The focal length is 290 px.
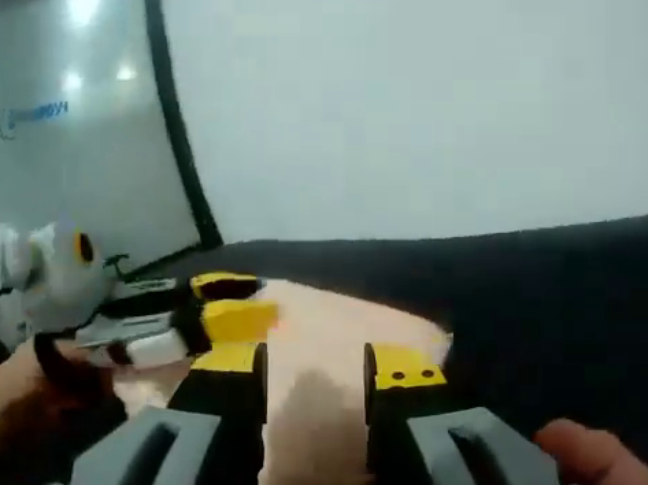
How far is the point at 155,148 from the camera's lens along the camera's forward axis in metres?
0.74

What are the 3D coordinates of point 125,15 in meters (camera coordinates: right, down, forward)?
(-0.673, -0.729, 0.560)

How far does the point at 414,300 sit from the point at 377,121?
0.27 meters

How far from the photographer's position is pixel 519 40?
22.0 centimetres

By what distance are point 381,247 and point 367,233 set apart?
65 millimetres

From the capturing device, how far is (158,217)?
30.30 inches

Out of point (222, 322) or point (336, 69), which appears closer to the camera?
point (222, 322)

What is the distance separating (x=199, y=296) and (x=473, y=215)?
354 millimetres

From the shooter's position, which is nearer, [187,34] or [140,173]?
[187,34]

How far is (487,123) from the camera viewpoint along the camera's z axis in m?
0.30

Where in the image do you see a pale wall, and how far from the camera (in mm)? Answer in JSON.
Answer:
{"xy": [459, 60], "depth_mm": 284}

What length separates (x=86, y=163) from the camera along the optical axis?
57.6cm

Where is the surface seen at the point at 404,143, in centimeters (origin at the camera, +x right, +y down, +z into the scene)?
(11.7, -14.1, 38.8)

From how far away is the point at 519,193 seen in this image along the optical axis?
312mm

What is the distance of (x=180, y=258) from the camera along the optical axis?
0.83 metres

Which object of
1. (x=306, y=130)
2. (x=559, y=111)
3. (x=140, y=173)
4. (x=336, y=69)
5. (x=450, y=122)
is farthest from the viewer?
(x=140, y=173)

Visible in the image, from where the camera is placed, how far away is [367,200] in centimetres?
47.4

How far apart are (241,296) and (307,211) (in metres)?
0.36
